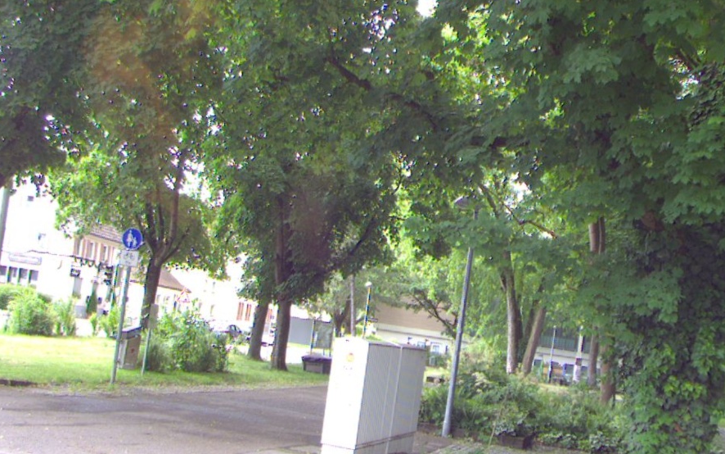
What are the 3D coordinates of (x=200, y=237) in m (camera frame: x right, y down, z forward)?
(-6.47, 0.44, 33.05)

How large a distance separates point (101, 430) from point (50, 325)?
75.6 ft

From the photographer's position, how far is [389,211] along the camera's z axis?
23851 mm

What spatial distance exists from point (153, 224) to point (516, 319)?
19.3 metres

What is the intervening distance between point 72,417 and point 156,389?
5.76 meters

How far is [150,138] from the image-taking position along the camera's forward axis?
13079mm

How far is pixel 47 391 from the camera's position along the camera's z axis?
44.3ft

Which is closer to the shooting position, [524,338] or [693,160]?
[693,160]

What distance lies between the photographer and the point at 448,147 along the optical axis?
31.6 ft

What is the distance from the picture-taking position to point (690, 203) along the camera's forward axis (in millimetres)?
6353

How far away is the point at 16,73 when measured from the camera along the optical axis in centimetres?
1234

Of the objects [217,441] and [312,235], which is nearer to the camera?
[217,441]

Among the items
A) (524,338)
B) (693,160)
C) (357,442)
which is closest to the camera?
(693,160)

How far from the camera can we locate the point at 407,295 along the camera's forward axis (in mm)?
64247

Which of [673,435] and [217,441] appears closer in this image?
[673,435]

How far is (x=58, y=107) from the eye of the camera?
48.1 feet

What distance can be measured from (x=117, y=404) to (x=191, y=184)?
23969 millimetres

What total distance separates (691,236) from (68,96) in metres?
11.7

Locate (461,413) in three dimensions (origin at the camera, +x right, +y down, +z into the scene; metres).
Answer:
(1.82, 3.26, 14.39)

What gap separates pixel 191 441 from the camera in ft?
31.0

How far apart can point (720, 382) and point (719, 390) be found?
158 millimetres

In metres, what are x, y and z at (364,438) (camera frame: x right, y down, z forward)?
(0.02, 2.13, 8.31)

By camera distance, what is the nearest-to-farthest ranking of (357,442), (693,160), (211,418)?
(693,160) → (357,442) → (211,418)
